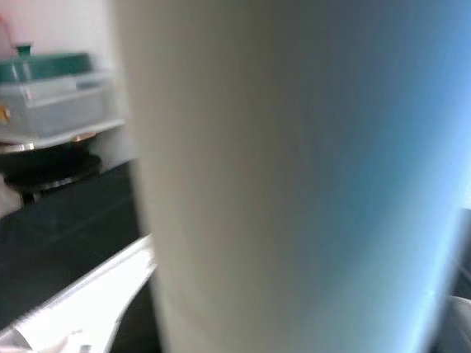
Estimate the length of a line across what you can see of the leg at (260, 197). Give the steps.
Physical size ≈ 5.7 cm
Endpoints: (140, 197), (461, 197)
Size in pixels = 461 − 140 = 321 px
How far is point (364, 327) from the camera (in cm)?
6.1
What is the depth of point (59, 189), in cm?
81.8
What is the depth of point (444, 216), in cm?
5.6
